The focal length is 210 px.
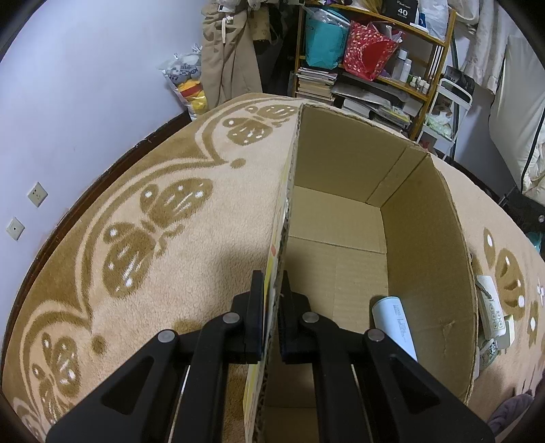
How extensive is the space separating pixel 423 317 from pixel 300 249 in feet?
0.457

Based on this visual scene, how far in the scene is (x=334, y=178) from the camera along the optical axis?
223mm

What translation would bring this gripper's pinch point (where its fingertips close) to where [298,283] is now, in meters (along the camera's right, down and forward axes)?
(0.028, 0.022, 0.060)

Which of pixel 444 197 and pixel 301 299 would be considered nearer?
pixel 301 299

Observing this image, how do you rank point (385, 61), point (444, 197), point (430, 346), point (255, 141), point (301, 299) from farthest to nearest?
point (385, 61), point (255, 141), point (444, 197), point (430, 346), point (301, 299)

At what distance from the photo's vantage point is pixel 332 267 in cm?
20.0

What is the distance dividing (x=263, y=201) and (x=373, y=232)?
13.8 centimetres

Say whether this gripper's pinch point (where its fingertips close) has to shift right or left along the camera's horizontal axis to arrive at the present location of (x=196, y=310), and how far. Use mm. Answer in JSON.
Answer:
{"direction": "left", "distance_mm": 69}

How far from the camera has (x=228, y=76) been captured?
2.744 feet

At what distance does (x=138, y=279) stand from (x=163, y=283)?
0.034 metres

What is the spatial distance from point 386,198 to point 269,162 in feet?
0.560

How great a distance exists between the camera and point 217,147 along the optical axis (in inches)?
12.73

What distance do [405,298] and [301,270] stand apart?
0.364 feet

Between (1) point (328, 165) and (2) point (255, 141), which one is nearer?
(1) point (328, 165)

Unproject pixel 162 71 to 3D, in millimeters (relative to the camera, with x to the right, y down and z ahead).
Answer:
(-523, -739, 728)

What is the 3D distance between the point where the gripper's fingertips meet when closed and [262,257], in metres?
0.085

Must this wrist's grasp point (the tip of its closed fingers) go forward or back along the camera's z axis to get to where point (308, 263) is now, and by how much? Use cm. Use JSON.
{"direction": "forward", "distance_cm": 7.1}

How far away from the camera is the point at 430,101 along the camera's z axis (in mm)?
629

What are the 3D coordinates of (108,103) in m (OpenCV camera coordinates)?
(-0.726, -0.540, 0.620)

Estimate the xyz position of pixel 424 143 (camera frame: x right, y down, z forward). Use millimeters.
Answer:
(877, -447, 892)

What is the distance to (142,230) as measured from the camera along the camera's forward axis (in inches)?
9.08

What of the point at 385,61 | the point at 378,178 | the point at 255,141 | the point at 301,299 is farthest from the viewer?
the point at 385,61

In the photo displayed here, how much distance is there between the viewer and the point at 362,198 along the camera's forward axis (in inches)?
9.41

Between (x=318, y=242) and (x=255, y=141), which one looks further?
(x=255, y=141)

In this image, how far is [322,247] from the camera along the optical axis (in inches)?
8.31

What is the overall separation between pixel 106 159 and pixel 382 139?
1.117 m

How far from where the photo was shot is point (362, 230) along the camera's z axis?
0.741 ft
